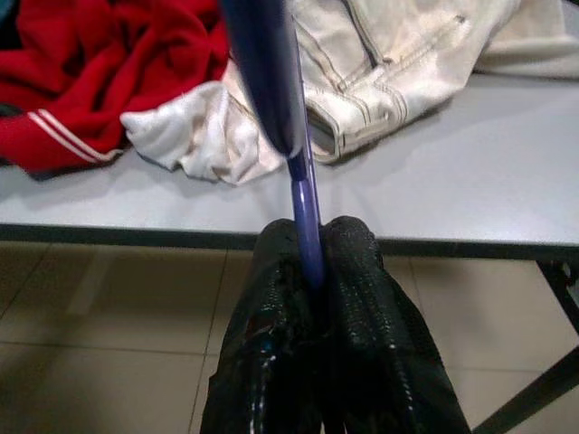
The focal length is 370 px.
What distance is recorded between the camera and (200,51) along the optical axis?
0.838 ft

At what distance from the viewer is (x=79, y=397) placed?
2.613ft

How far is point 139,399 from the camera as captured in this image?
79.3 centimetres

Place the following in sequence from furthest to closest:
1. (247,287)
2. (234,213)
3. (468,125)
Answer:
(468,125), (234,213), (247,287)

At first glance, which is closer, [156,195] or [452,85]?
[156,195]

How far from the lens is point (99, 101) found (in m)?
0.265

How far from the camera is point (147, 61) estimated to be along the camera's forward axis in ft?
0.884

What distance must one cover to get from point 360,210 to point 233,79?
0.135 metres

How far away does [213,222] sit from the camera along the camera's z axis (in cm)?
22.3

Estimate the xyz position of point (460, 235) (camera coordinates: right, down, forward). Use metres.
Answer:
(0.106, 0.014, 0.229)

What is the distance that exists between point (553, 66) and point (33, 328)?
110.7 cm

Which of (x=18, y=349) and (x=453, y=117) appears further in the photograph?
(x=18, y=349)

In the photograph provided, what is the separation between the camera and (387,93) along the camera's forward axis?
0.270 metres

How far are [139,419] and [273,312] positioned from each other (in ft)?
2.903

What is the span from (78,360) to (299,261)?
96.1 cm

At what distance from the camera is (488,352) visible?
829 millimetres

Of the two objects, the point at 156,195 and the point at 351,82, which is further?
the point at 351,82

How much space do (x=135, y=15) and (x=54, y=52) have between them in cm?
6.8

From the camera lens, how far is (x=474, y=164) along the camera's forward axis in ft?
0.869

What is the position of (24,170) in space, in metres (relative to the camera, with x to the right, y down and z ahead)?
(-0.169, -0.028, 0.234)

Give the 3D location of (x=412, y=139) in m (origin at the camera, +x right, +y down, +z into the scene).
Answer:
(0.095, -0.058, 0.285)

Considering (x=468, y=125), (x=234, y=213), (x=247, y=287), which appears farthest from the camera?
(x=468, y=125)

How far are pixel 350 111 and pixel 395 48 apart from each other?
0.109 metres
